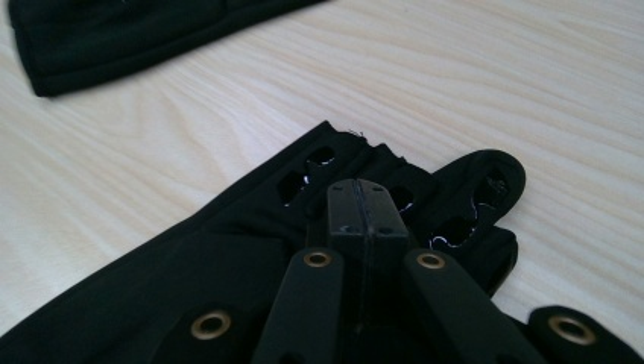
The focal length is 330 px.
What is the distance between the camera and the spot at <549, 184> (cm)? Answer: 14.4 cm
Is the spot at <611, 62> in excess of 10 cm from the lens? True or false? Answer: true
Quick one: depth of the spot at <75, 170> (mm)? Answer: 158 mm
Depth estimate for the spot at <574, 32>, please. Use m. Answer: 0.180 m
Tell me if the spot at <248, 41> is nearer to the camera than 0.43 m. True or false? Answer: true
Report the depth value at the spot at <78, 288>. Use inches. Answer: 4.2 in
